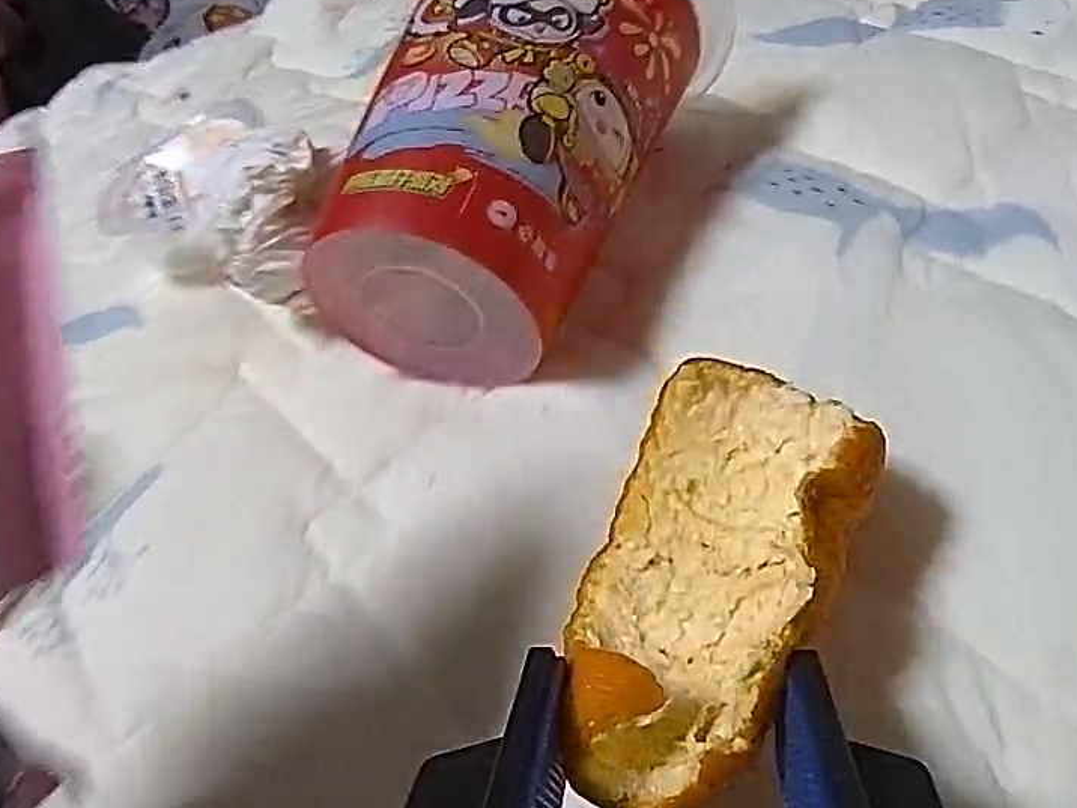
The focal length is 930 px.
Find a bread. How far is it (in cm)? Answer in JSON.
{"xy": [751, 480], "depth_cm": 13.0}
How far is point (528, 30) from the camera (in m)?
0.186
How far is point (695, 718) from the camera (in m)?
0.115
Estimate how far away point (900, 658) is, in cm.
14.5
